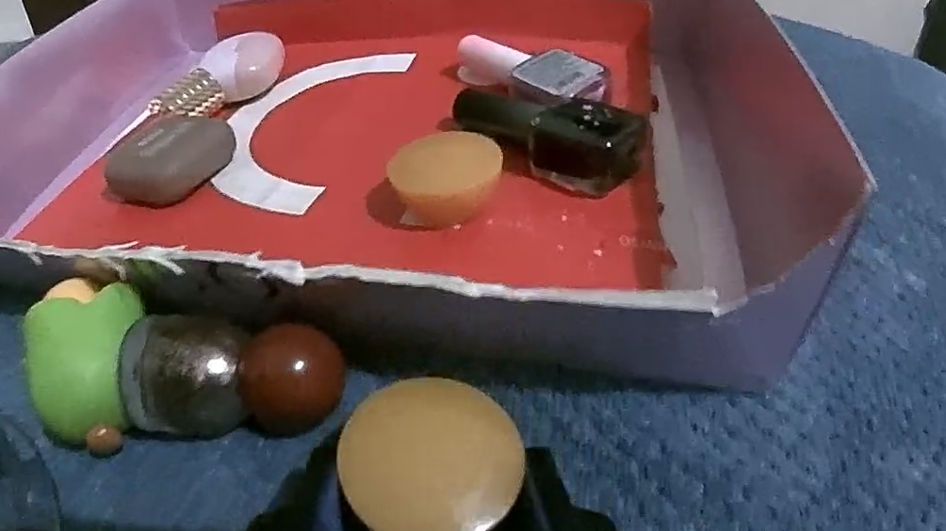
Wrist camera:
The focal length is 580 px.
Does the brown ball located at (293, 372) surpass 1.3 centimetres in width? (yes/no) yes
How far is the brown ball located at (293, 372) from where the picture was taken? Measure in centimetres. 13.1 centimetres
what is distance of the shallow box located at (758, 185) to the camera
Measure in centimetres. 15.3 centimetres
